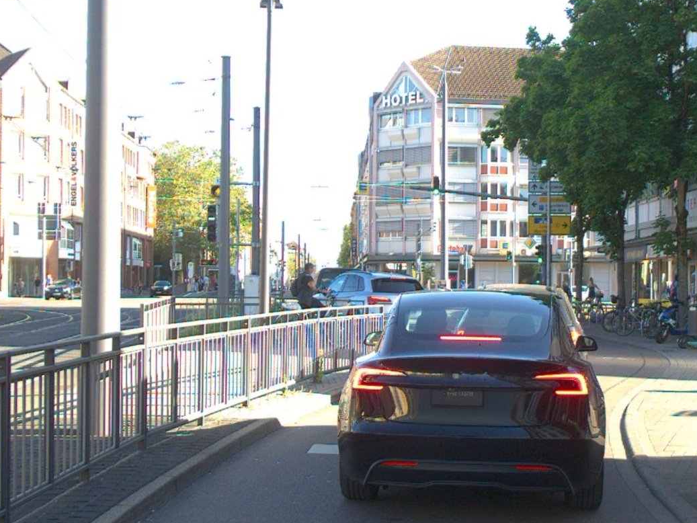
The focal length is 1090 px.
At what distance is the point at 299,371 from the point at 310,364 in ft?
1.75

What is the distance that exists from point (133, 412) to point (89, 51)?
3.23 m

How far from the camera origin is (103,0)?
984cm

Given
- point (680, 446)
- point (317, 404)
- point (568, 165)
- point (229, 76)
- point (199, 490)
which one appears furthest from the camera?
point (568, 165)

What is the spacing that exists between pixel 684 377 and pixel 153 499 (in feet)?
39.3

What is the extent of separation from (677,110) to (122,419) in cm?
2242

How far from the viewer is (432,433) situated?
679 centimetres

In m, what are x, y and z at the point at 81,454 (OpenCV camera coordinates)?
(-1.76, 1.21, 7.26)

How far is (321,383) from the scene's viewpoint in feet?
46.9

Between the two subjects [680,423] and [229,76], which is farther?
[229,76]

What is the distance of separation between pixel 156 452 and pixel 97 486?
149 centimetres

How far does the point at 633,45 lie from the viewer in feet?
90.3

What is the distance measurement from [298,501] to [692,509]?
270 cm

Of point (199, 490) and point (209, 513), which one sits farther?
point (199, 490)

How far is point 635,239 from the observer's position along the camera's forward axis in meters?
43.8

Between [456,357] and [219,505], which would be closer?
[456,357]

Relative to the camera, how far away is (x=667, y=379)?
16.8 metres

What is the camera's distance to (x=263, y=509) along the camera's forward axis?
23.8 feet

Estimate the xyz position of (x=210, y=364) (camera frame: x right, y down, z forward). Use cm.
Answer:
(-131, 93, 1044)

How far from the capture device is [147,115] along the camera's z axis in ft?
98.3

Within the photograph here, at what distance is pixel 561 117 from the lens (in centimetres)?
3017

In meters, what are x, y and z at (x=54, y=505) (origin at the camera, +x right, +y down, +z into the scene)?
(-1.82, 1.44, 6.80)

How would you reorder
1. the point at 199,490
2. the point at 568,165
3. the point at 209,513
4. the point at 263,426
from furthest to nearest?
the point at 568,165
the point at 263,426
the point at 199,490
the point at 209,513
